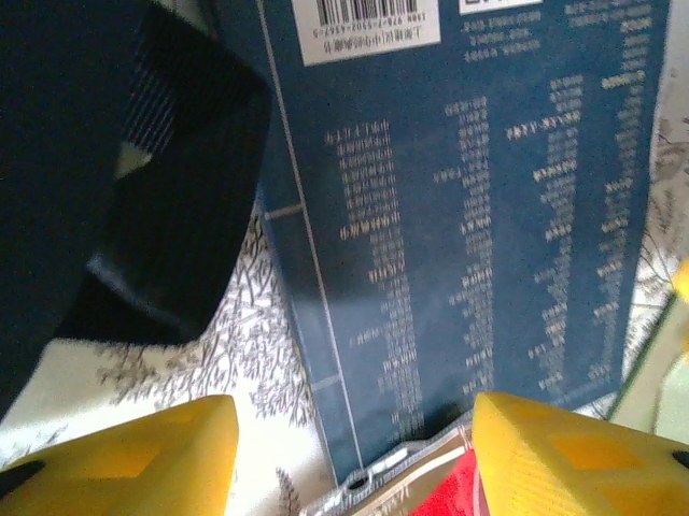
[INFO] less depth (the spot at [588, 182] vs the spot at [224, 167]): spot at [224, 167]
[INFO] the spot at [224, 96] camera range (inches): 2.9
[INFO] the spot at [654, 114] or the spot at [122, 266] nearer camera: spot at [122, 266]
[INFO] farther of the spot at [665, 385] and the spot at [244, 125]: spot at [665, 385]
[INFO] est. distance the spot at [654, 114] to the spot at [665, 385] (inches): 6.0
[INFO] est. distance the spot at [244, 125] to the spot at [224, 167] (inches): 0.3
